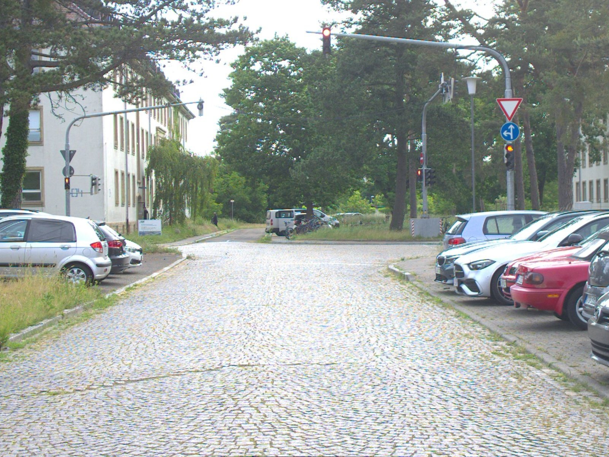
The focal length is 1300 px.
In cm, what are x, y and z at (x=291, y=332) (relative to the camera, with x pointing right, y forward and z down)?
(-16, 1626, 128)

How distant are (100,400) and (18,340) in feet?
16.0

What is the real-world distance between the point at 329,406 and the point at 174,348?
500cm

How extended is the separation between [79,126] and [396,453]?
222 ft

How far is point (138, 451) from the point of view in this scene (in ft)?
27.3

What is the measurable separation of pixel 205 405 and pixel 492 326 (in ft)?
26.7

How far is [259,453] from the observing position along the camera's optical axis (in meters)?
8.17

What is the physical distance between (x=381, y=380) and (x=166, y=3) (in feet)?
120

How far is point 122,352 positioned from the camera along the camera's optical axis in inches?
571

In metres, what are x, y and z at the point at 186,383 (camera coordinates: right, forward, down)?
(-1.05, 11.62, 1.37)

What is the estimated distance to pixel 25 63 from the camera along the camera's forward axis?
41205mm

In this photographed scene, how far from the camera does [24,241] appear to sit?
2628 centimetres

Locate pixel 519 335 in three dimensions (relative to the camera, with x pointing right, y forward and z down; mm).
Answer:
(2680, 16296, 1321)

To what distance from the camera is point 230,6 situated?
4850 cm

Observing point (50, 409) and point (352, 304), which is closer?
point (50, 409)

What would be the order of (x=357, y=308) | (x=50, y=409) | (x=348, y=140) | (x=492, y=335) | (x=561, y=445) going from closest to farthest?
(x=561, y=445), (x=50, y=409), (x=492, y=335), (x=357, y=308), (x=348, y=140)

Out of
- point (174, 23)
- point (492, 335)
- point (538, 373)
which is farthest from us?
point (174, 23)

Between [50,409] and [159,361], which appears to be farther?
[159,361]

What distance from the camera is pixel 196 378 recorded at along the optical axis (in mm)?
11996

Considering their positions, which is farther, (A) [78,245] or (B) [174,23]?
(B) [174,23]

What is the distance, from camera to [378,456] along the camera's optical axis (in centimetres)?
805

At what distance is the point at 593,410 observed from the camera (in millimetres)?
10462

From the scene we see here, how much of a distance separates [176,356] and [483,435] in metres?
5.66
